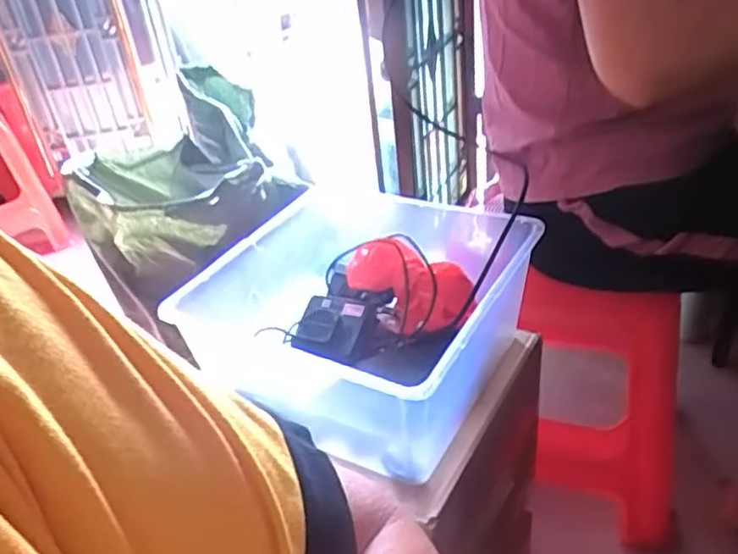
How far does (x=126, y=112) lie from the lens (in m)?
2.024

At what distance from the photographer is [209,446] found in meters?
0.221

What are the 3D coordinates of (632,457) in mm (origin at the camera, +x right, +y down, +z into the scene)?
(390, 266, 994)

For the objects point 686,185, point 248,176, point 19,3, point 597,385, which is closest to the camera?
point 686,185

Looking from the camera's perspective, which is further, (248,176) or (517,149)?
(248,176)

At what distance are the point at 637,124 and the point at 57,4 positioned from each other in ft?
5.542

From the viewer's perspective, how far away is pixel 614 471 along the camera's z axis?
101.3cm

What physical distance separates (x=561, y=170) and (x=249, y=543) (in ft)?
2.175

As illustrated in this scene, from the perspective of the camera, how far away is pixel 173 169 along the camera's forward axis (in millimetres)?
1202

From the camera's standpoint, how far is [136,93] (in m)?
1.992

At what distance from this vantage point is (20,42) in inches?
73.69

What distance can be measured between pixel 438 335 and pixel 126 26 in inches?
61.82

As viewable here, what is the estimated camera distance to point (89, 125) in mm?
2052

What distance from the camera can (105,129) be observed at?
6.765 feet

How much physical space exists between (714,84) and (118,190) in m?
1.015

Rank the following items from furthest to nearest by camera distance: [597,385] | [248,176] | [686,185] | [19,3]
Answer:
[19,3] → [597,385] → [248,176] → [686,185]

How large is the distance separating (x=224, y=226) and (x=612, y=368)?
0.818 meters

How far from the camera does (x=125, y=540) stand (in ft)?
0.596

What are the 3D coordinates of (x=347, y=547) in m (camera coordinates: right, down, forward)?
(-0.009, 0.107, 0.266)

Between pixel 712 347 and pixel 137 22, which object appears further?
pixel 137 22

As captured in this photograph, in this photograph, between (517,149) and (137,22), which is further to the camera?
(137,22)

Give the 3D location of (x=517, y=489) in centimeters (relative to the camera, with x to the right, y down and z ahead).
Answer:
(19.2, 27.4, 86.8)

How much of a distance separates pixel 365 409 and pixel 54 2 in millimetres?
1741
